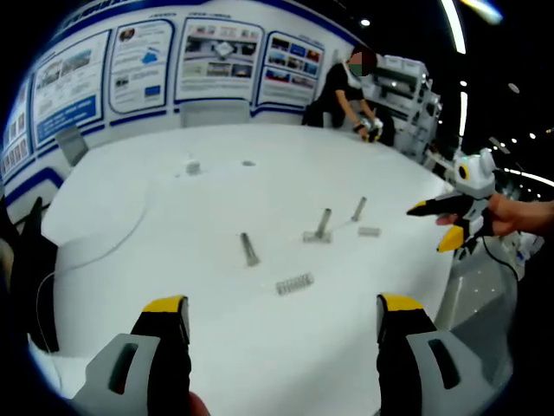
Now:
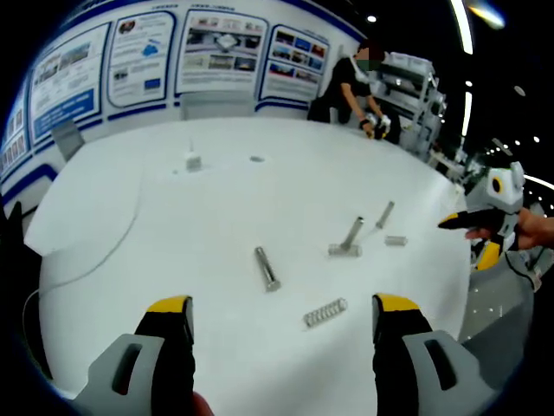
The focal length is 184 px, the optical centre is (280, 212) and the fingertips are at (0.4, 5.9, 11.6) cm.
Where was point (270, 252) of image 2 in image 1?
[254, 237]
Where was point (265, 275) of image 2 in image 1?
[248, 253]
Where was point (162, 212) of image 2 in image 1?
[166, 209]
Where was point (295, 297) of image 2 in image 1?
[271, 271]
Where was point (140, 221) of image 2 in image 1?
[146, 218]
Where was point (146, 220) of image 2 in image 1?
[151, 218]
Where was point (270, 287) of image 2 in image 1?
[251, 262]
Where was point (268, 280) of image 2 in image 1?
[250, 257]
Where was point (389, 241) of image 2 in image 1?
[362, 231]
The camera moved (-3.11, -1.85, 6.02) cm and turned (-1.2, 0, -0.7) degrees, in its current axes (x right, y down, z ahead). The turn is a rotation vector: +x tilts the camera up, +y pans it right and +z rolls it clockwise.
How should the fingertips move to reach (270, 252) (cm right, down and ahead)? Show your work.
Match in image 1: (254, 237)
Lens distortion: small
With the camera's turn undone = (254, 237) rotated by (1.2, 0, 0.7) degrees = (254, 233)
Disparity in y = 233 - 252 = -19 px
Pixels from centre = 233 - 212 = 21 px
Depth = (focal length * move down - pixels from centre * move ahead) / disparity = (184 * (-1.85) - 21 * 6.02) / (-19) = (-340.4 - 126.42) / (-19) = -466.82 / (-19) = 24.6 cm
Right of the camera = (x - centre x) * depth / focal length = (270 - 280) * 24.6 / 184 = -1.3 cm
Down from the camera = (y - centre y) * depth / focal length = (252 - 212) * 24.6 / 184 = 5.3 cm
From the fingertips = (right, down, depth) - fingertips = (-1.3, 5.3, 24.6) - (0.4, 5.9, 11.6) = (-1.7, -0.6, 13.0) cm
Between the fingers? no
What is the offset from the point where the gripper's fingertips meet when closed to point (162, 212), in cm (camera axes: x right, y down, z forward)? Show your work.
Match in image 1: (166, 209)
Lens distortion: too large to triangulate
Estimated depth: about 25.4 cm
Right of the camera: about -19.1 cm
Down from the camera: about 0.1 cm
From the fingertips = (right, down, depth) - fingertips = (-19.1, 0.1, 25.4) - (0.4, 5.9, 11.6) = (-19.5, -5.8, 13.8) cm
Between the fingers? no
